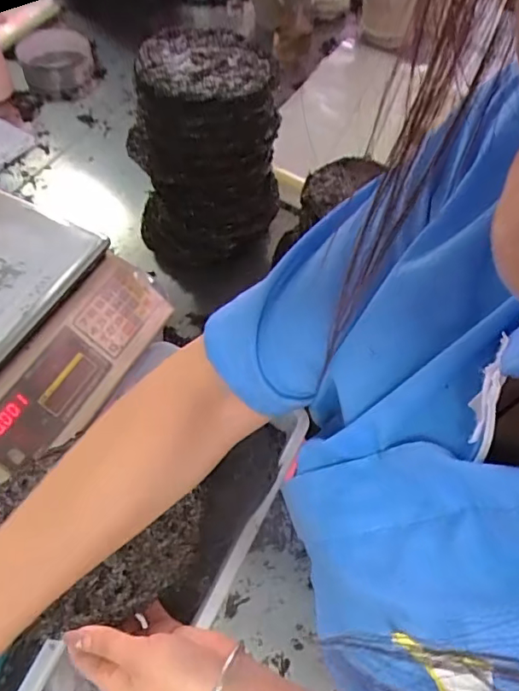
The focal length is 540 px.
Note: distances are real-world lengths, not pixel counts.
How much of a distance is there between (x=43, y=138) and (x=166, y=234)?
1.395ft

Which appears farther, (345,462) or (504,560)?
(345,462)

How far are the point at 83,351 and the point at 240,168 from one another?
414mm

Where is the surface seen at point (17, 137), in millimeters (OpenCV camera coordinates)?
(-537, -461, 1204)

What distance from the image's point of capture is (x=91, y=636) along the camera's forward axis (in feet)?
1.334

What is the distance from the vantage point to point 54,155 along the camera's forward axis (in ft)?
3.973

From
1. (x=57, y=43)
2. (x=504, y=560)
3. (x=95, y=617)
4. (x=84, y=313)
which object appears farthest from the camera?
(x=57, y=43)

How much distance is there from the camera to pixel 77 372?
2.335 ft

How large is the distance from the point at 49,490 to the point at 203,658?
0.167 metres

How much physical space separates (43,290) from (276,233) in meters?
0.552

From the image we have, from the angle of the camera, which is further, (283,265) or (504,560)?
(283,265)

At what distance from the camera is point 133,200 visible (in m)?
1.280

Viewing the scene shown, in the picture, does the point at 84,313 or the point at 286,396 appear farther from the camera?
the point at 84,313

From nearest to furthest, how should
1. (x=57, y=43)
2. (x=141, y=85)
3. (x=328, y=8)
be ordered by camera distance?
(x=141, y=85) < (x=57, y=43) < (x=328, y=8)

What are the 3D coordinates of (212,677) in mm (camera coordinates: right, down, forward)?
(-32, 229, 374)

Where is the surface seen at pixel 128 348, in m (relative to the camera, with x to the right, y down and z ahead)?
(-0.182, 0.004, 0.754)

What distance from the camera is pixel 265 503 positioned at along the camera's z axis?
74.1cm

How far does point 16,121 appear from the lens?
1.216 metres

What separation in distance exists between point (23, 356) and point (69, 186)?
64.8 centimetres

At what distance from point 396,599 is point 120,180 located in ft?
3.748

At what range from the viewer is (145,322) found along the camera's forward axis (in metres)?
0.776

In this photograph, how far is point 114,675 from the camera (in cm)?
39.3

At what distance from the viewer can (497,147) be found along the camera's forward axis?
0.979 feet
